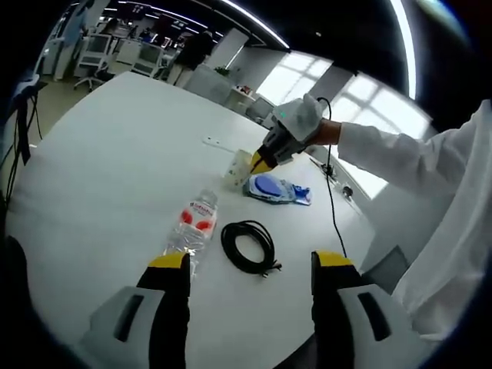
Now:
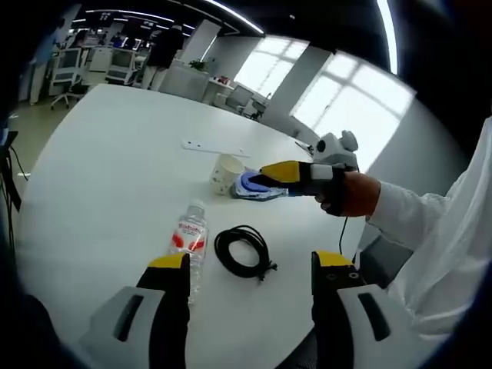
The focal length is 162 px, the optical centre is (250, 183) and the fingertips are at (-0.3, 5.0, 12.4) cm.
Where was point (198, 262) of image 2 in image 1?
[203, 244]
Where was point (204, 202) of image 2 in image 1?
[216, 192]
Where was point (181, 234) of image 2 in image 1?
[191, 211]
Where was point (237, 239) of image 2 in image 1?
[244, 233]
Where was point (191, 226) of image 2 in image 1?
[203, 207]
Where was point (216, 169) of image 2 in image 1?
[233, 162]
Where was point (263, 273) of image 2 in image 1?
[267, 271]
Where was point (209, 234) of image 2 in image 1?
[217, 222]
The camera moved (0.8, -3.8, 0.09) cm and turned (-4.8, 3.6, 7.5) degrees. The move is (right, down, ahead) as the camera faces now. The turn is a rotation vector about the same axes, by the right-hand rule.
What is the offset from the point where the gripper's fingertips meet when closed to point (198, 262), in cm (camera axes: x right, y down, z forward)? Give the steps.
Match in image 1: (203, 244)
Lens distortion: too large to triangulate
Estimated depth: about 18.7 cm
Right of the camera: about -6.9 cm
Down from the camera: about 10.4 cm
Offset = (right, down, depth) - fingertips = (-6.9, 10.4, 18.7) - (-0.3, 5.0, 12.4) = (-6.6, 5.4, 6.3) cm
Would closing now pinch that exact spot? no
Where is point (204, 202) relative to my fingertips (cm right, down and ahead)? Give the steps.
Match in image 1: (216, 192)
Lens distortion: small
Without the rotation = (216, 192) rotated by (4.8, -3.6, -7.5) degrees = (206, 184)
Parallax in y = 184 - 202 = -18 px
Pixels from centre = 184 - 183 = 1 px
Depth = (focal length * move down - pixels from centre * move ahead) / parallax = (162 * (-3.8) - 1 * 0.09) / (-18) = (-615.6 - 0.09) / (-18) = -615.69 / (-18) = 34.2 cm
Right of the camera: about -10.2 cm
Down from the camera: about 4.2 cm
Offset = (right, down, depth) - fingertips = (-10.2, 4.2, 34.2) - (-0.3, 5.0, 12.4) = (-9.9, -0.8, 21.8) cm
Would closing now pinch that exact spot? no
